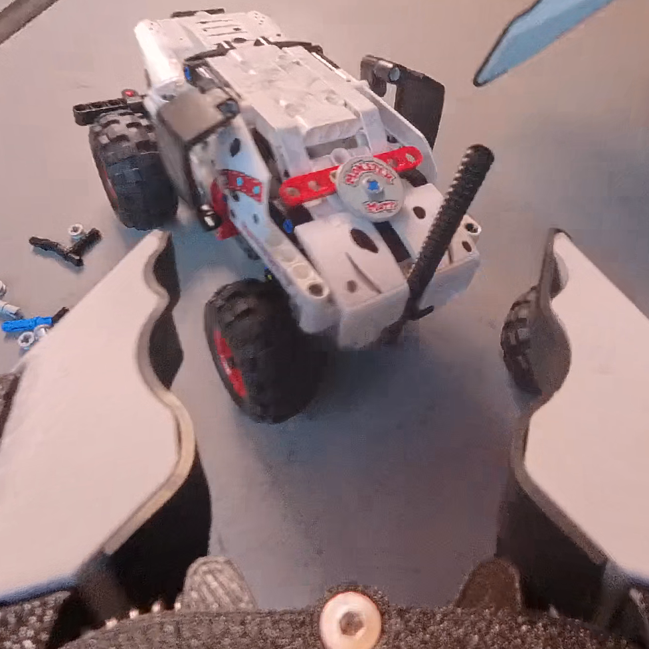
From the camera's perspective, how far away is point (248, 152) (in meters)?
0.17

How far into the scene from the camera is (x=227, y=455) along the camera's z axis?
22.4 cm

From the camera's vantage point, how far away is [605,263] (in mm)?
239

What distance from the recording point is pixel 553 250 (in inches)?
4.65

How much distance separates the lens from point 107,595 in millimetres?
65

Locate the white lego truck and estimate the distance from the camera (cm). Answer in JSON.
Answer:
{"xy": [279, 173], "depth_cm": 17.3}

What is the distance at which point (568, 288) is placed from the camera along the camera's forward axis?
0.11 m
